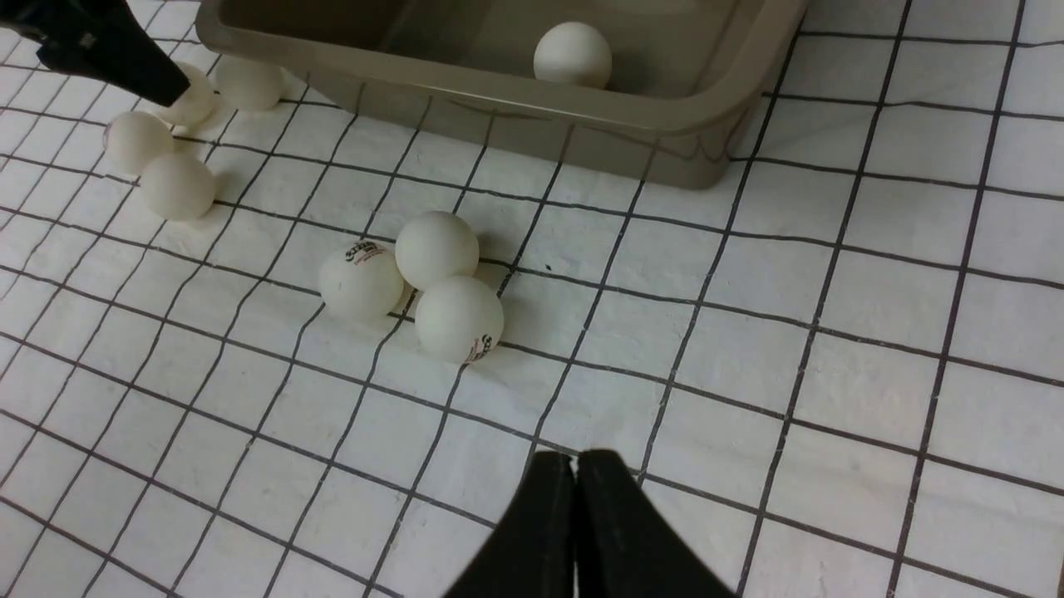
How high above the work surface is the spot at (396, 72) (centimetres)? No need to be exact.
9
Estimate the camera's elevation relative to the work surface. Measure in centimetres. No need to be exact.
30
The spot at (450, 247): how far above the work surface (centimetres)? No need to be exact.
3
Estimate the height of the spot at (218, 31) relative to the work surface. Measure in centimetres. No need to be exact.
9
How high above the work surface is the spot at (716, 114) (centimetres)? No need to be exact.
9
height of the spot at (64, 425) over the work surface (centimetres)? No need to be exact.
0
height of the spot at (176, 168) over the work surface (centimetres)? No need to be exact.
3
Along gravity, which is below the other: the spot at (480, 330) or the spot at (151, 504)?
spot at (151, 504)
